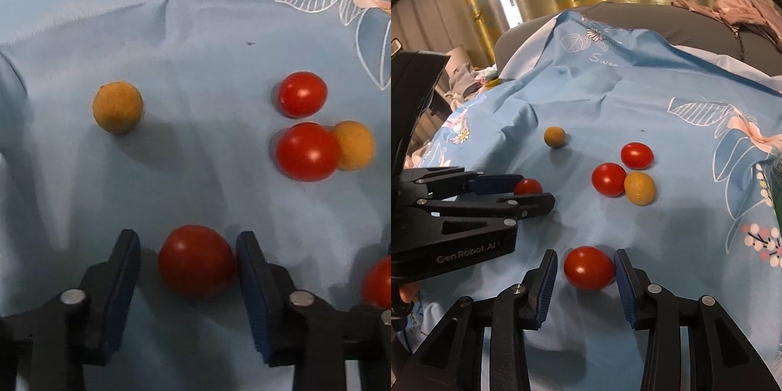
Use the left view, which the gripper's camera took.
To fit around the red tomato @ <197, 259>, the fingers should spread 2.8 cm.
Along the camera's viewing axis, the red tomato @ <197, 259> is 10.3 cm out.
